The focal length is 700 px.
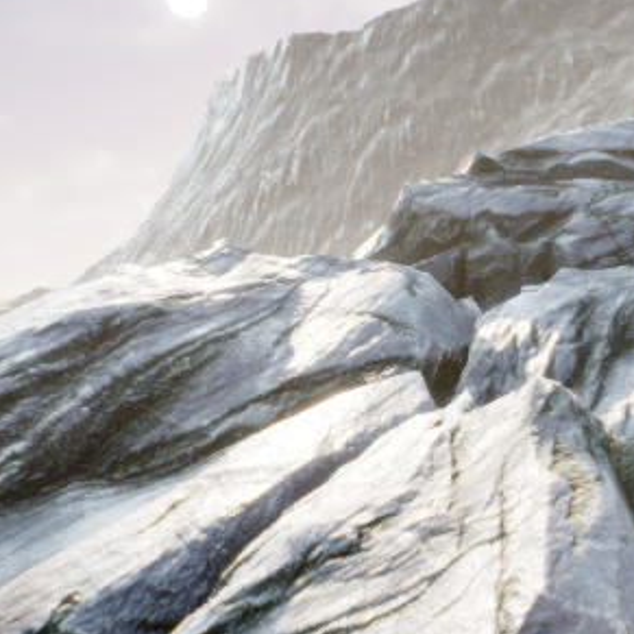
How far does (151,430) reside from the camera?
12.5 metres

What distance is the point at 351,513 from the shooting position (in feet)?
20.3

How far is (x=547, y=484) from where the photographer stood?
4926 millimetres

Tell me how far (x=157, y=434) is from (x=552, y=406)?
25.6 feet

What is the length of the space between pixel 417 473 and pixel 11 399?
914 cm

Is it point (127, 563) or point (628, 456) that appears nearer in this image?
point (628, 456)

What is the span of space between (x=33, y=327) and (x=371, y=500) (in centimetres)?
1086

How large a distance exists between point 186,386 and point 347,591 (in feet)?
27.3

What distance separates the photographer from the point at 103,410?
12834 mm

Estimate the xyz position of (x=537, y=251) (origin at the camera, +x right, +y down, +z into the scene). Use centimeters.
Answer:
(600, -178, 1812)

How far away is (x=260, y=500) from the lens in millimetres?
8357

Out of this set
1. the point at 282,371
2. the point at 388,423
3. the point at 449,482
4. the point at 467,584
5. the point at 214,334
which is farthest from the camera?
the point at 214,334

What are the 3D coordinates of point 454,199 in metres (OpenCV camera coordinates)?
(4.26, -3.62, 20.68)

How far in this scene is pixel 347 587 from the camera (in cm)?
553

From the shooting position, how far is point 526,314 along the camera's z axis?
1398 cm

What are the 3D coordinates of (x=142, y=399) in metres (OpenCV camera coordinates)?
(-2.99, 1.41, 13.21)

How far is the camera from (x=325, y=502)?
7015mm

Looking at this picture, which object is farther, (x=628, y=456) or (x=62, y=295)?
(x=62, y=295)

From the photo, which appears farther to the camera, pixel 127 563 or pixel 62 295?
pixel 62 295

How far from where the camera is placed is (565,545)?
4331 millimetres

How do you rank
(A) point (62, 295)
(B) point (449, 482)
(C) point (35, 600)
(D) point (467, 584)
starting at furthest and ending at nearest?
(A) point (62, 295), (C) point (35, 600), (B) point (449, 482), (D) point (467, 584)

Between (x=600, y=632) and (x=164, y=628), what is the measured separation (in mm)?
4691

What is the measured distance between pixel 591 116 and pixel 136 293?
213 feet
